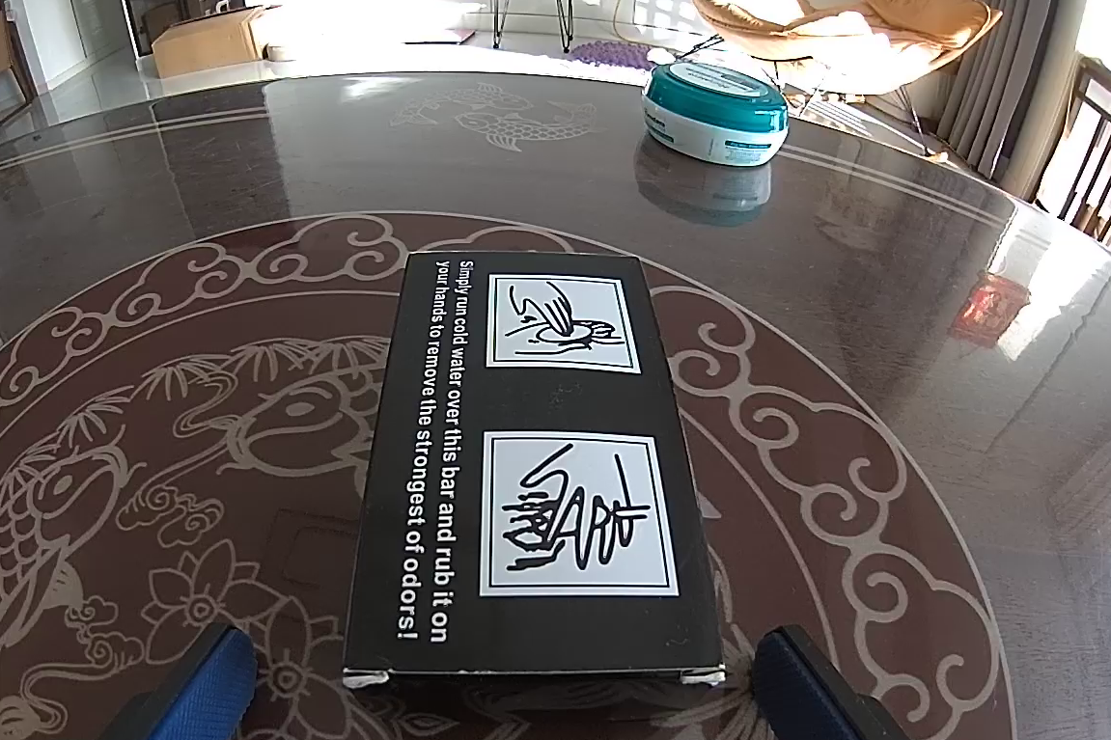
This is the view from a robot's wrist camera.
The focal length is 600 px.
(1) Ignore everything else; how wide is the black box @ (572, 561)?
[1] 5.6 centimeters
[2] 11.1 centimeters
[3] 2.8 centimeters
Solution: 1
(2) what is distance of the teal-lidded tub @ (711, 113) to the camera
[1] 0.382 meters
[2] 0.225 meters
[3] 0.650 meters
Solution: 2
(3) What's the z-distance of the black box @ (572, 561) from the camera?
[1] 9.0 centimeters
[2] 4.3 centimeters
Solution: 1
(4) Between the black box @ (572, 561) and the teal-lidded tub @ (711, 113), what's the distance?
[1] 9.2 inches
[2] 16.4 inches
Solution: 1
